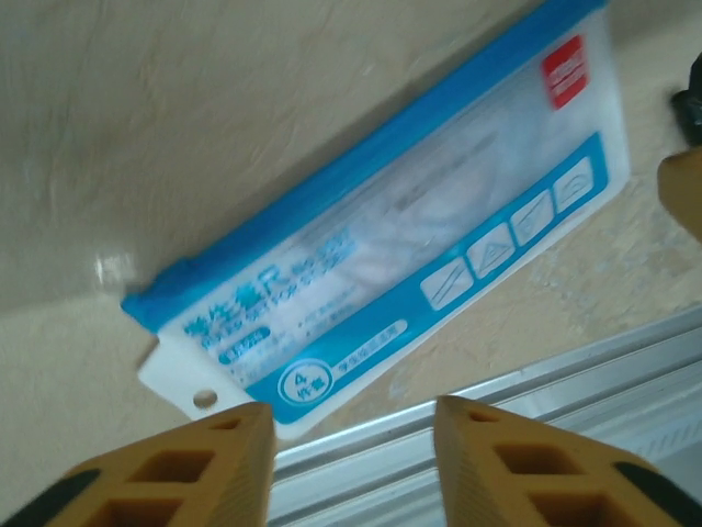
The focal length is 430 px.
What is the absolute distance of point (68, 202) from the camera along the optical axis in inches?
4.33

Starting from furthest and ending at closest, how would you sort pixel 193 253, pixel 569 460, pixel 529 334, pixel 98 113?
1. pixel 529 334
2. pixel 193 253
3. pixel 98 113
4. pixel 569 460

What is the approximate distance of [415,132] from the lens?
0.429 ft

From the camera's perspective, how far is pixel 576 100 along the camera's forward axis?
14.6cm

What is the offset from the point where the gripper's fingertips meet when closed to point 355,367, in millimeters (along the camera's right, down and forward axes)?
(3, 5, 65)

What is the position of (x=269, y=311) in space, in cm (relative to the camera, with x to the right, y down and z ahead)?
(-2.5, 1.6, 13.8)

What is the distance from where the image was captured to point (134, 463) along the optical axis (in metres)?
0.07

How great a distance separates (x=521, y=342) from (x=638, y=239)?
0.07 m

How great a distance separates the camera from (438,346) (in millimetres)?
177

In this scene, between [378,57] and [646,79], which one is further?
[646,79]

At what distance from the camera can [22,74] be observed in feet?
0.32

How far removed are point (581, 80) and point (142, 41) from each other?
136 mm

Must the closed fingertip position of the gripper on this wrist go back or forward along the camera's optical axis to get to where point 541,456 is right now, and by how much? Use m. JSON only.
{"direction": "back", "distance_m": 0.023}

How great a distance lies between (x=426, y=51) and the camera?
12.5cm

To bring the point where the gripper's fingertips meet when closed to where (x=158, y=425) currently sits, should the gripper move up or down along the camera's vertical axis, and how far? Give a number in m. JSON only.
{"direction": "down", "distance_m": 0.023}

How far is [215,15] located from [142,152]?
3.9cm

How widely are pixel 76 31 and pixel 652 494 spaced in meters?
0.14

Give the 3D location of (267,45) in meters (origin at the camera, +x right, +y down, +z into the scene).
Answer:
(-0.021, -0.056, 0.111)

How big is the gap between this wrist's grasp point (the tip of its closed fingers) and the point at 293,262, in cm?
5.5

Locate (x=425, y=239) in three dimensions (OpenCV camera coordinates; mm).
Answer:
(27, -7, 146)

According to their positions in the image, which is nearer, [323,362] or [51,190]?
[51,190]

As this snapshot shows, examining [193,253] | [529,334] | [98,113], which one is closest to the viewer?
[98,113]

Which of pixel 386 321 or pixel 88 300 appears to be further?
pixel 386 321

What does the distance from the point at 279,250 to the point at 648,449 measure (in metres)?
0.30

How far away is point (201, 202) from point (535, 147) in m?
0.11

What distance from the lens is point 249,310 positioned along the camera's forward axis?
13.5 centimetres

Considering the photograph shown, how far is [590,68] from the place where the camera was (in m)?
0.14
